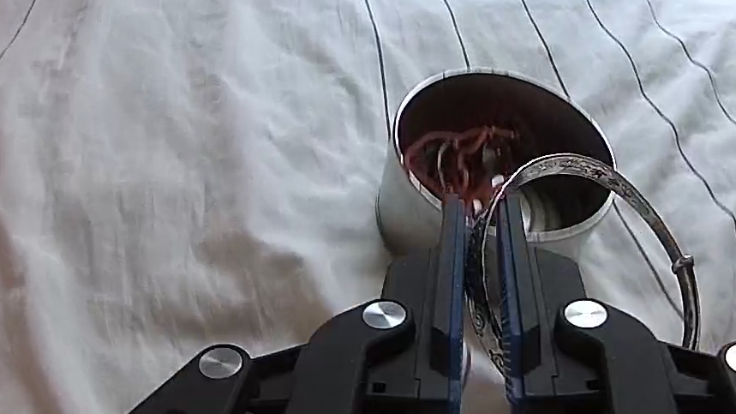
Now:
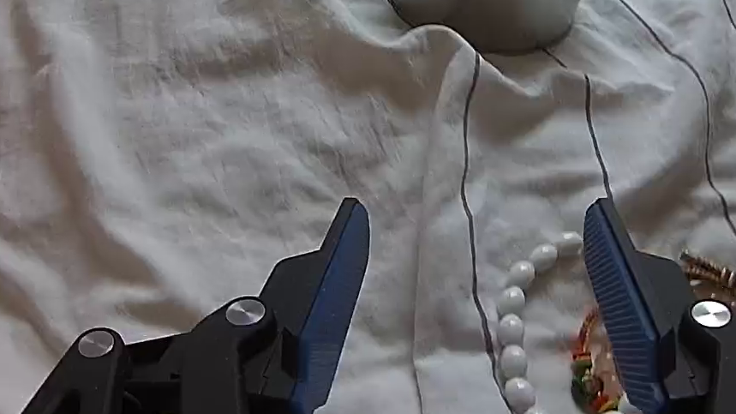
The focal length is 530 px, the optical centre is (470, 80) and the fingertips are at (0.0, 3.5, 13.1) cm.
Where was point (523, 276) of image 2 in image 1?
out of view
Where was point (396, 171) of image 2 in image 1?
out of view
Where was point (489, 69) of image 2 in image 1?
[479, 356]
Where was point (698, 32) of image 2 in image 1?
[705, 282]
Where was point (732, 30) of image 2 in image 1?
out of view
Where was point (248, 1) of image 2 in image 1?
[225, 249]
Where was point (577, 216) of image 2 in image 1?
out of view
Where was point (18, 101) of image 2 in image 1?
out of view
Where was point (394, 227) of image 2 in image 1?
out of view
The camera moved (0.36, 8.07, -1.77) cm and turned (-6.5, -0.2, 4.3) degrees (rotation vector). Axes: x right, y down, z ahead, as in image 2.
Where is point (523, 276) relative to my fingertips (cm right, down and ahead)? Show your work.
Same point in image 1: out of view, so can't triangulate
Depth: about 15.6 cm
Right of the camera: about 1.6 cm
Down from the camera: about 6.1 cm
From the fingertips = (right, down, depth) - fingertips = (1.6, 6.1, 15.6) - (0.0, 3.5, 13.1) = (1.6, 2.6, 2.5) cm
If I closed now, would that point be between the fingertips? no
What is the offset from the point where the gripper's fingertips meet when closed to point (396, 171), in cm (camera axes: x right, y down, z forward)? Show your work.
Same point in image 1: out of view, so can't triangulate
Depth: about 17.0 cm
Right of the camera = (x - centre x) * depth / focal length = (396 - 470) * 17.0 / 530 = -2.4 cm
Down from the camera = (y - centre y) * depth / focal length = (171 - 80) * 17.0 / 530 = 2.9 cm
From the fingertips = (right, down, depth) - fingertips = (-2.4, 2.9, 17.0) - (0.0, 3.5, 13.1) = (-2.4, -0.6, 3.9) cm
If I closed now, would that point be between the fingertips? no
